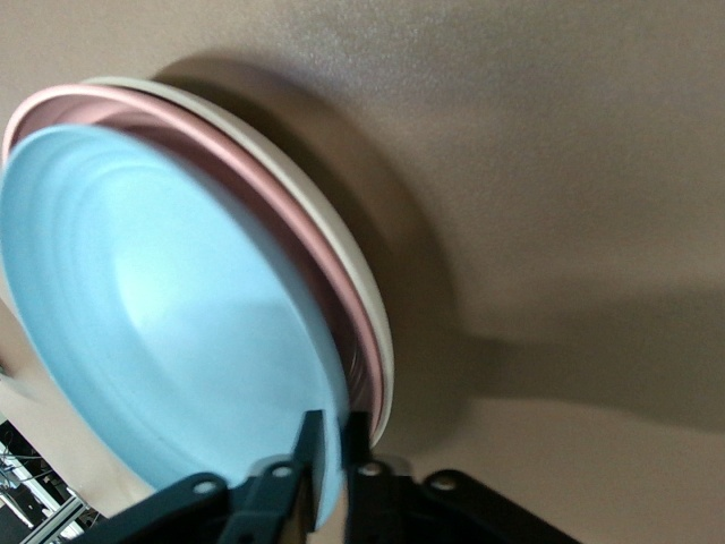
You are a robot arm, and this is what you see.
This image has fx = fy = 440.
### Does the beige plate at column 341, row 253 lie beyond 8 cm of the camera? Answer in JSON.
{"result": true}

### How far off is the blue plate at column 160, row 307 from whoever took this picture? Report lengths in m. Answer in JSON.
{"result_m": 0.201}

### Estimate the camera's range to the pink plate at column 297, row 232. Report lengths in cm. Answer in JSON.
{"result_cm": 13.0}

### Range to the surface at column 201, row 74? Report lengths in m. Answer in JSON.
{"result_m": 0.156}

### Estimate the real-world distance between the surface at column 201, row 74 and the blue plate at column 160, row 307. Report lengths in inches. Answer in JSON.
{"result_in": 4.1}

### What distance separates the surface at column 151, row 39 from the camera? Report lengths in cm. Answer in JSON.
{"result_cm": 15.6}

